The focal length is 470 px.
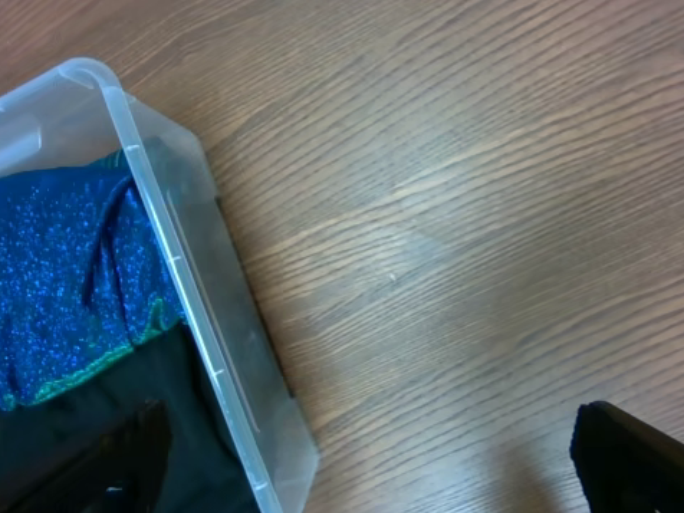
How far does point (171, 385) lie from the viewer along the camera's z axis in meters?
0.333

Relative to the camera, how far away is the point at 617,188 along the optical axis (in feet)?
1.214

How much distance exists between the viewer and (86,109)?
1.214 ft

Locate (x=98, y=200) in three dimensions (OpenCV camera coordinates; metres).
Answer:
(-0.176, -0.041, 0.348)

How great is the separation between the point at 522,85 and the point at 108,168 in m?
0.338

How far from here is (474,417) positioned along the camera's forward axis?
40.8 centimetres

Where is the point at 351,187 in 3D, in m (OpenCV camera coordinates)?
(0.009, -0.062, 0.423)

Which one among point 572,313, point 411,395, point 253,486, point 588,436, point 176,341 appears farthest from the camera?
point 411,395

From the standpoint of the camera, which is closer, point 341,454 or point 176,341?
point 176,341

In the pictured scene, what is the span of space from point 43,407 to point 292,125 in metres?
0.307

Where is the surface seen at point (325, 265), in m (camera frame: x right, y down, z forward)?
(-0.014, 0.008, 0.432)

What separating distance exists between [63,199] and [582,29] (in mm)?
429

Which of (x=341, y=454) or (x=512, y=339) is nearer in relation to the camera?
(x=512, y=339)

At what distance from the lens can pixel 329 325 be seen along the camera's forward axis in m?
0.434

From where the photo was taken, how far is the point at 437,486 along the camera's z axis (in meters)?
0.419

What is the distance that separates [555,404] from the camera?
0.391 meters

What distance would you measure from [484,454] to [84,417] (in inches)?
12.96

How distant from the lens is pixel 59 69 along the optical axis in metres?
0.327

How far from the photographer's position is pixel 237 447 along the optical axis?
31.3 cm

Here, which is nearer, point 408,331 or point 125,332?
point 125,332

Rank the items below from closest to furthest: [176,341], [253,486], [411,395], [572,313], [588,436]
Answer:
1. [588,436]
2. [253,486]
3. [176,341]
4. [572,313]
5. [411,395]

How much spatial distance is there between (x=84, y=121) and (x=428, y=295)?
31.9 centimetres

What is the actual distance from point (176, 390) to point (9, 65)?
40.7 cm
